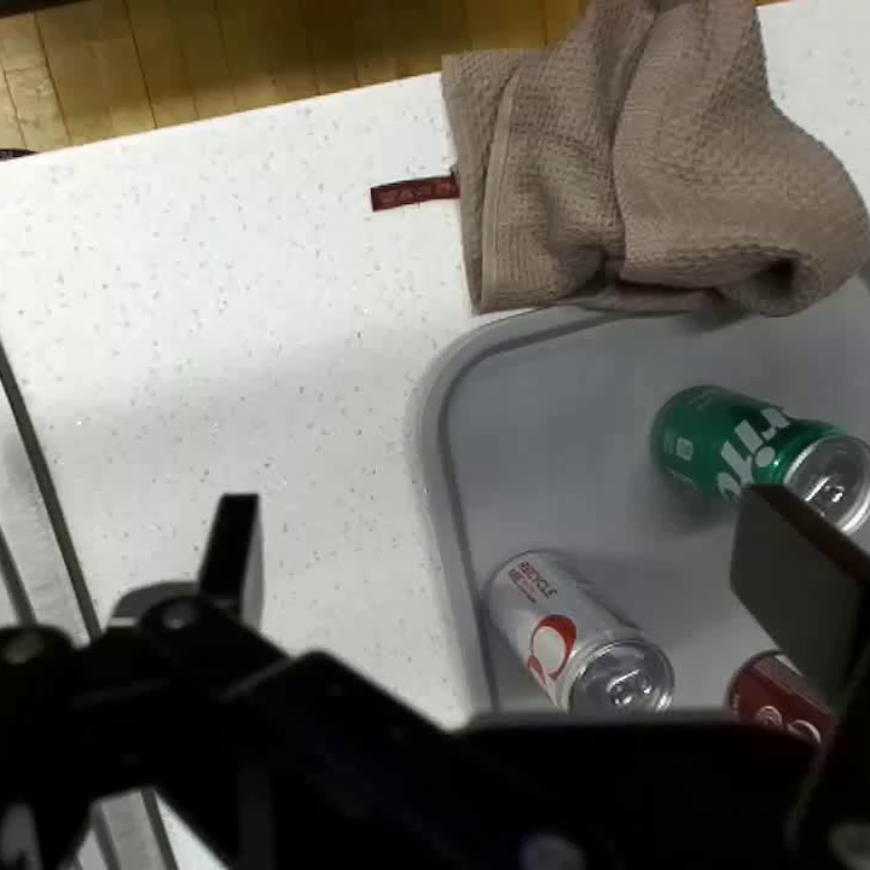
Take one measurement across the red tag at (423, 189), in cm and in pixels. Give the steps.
Actual span ≈ 4.4 cm
Opposite edges: (371, 198), (457, 184)
Apparent span = sqrt((457 - 371)^2 + (198 - 184)^2) = 87 px
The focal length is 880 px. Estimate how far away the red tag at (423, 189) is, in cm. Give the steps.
Distance = focal length * actual span / apparent span = 880 * 4.4 / 87 = 44.5 cm
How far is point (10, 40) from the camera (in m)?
1.140
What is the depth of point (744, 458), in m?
0.425
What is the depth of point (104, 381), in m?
0.429
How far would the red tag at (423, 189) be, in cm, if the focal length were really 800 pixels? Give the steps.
Distance = focal length * actual span / apparent span = 800 * 4.4 / 87 = 40.5 cm
